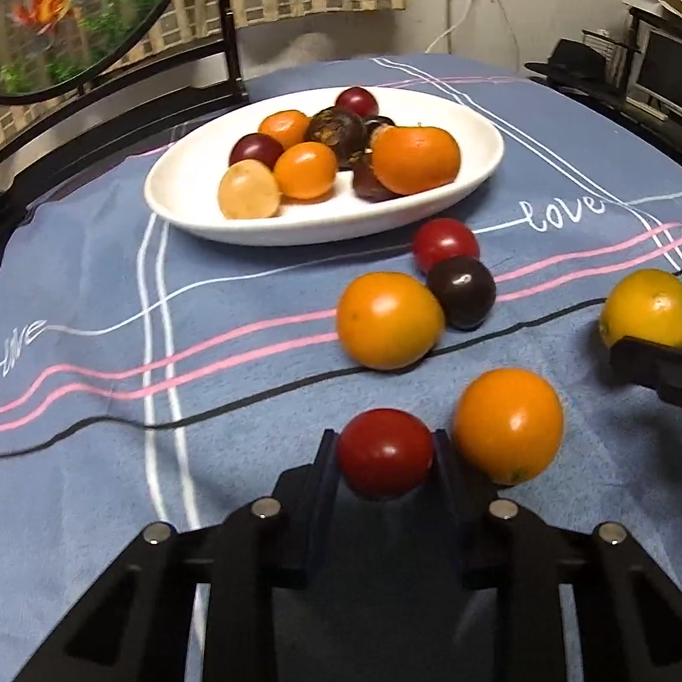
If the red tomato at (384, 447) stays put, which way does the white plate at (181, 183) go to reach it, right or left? Right.
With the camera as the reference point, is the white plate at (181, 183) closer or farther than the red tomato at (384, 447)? Farther.
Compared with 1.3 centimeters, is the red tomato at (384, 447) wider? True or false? True.
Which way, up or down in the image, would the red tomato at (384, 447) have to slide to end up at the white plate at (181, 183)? Up.
